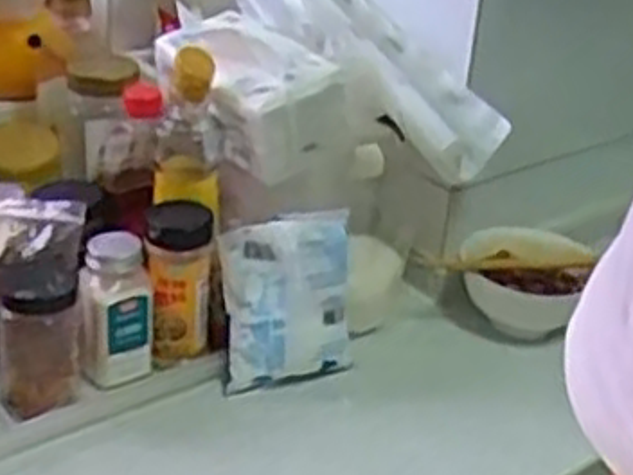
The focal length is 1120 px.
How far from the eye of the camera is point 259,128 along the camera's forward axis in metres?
0.871

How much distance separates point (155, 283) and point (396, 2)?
36.6 cm

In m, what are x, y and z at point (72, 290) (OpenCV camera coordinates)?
(-0.178, 0.039, 0.824)

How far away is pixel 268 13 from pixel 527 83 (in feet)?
0.851

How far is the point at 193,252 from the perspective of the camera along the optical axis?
88.9 centimetres

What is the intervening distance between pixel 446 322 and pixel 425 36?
0.266m

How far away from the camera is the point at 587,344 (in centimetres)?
35.7

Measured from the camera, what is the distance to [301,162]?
0.910m

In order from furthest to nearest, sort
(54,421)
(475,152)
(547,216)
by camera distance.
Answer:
(547,216) → (475,152) → (54,421)

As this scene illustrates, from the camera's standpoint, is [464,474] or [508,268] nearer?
[464,474]

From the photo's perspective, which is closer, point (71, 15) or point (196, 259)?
point (196, 259)

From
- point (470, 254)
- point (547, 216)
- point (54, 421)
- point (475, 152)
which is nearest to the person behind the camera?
point (54, 421)

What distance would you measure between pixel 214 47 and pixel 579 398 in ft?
2.009

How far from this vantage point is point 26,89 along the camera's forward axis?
116.9 centimetres

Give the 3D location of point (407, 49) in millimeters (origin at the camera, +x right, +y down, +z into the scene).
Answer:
(84, -173, 1025)

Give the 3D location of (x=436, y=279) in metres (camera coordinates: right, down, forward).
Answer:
(0.111, 0.039, 1.039)

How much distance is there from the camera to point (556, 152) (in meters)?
1.137

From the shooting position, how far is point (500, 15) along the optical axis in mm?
971

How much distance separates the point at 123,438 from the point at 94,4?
43.1 centimetres

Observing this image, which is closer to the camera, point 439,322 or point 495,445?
point 495,445

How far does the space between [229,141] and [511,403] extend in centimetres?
31.3

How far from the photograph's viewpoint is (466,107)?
0.973 m

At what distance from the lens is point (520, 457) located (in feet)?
2.807
